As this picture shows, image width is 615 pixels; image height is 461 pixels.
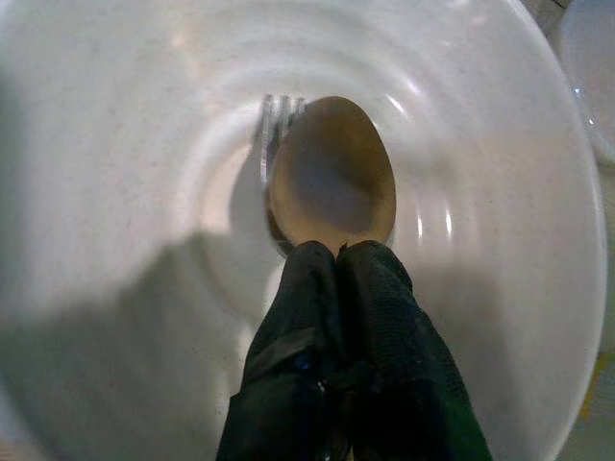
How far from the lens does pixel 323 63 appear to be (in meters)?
0.134

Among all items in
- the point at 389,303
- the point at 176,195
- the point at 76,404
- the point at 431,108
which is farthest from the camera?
the point at 431,108

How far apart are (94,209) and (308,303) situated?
67 mm

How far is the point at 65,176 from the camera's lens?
0.095m

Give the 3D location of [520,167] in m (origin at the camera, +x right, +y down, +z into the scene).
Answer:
(0.079, -0.022, 0.144)

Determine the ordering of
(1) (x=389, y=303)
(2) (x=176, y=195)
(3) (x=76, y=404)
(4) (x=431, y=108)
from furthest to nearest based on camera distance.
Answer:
(4) (x=431, y=108), (2) (x=176, y=195), (3) (x=76, y=404), (1) (x=389, y=303)

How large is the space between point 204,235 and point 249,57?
0.192ft

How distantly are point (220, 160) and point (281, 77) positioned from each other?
0.035m

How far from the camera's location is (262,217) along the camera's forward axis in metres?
0.132

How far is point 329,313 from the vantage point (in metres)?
0.067

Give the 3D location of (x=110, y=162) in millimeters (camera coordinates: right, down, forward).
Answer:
(-53, -17, 104)

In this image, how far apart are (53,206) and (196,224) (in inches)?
1.56

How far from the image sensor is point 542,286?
0.134 meters

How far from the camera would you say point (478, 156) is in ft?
0.484

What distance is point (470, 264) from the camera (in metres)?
0.148

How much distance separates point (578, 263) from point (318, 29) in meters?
0.117

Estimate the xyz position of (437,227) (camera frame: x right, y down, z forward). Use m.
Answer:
(0.052, 0.000, 0.155)

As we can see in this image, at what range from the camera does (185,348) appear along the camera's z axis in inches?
4.50

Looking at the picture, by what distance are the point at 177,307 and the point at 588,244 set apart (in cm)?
13.6

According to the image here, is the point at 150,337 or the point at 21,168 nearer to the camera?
the point at 21,168

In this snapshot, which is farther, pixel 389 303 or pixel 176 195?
pixel 176 195

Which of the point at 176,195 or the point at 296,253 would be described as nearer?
the point at 296,253

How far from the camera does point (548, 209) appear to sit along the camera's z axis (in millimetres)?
139
